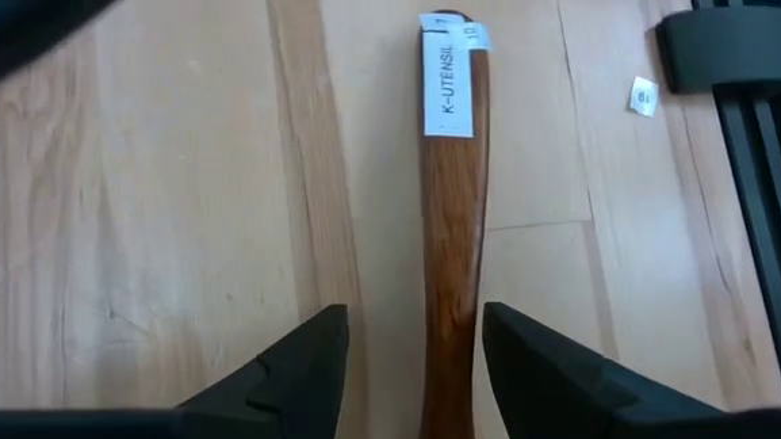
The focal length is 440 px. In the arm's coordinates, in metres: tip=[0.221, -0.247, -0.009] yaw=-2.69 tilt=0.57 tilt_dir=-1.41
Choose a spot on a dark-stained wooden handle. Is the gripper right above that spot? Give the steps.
Dark-stained wooden handle: pixel (451, 244)
Spot straight below the gripper: (417, 324)
Error right in the picture: about 0.006 m
Error up in the picture: about 0.018 m
Picture right, in the arm's axes = (cos(yaw), sin(yaw)) = (cos(-2.69), sin(-2.69)) = (-0.900, -0.436)
Picture up, in the arm's axes = (-sin(yaw), cos(yaw)) = (0.436, -0.900)
Move = error right * picture right + error up * picture up = 0.006 * (-0.900, -0.436) + 0.018 * (0.436, -0.900) = (0.002, -0.019) m
New position = tip + move = (0.221, -0.247) + (0.002, -0.019) = (0.223, -0.266) m
Length of the move = sqrt(0.002^2 + (-0.019)^2) = 0.019 m
Lined up (within 0.02 m)? 0.019 < 0.02, so yes
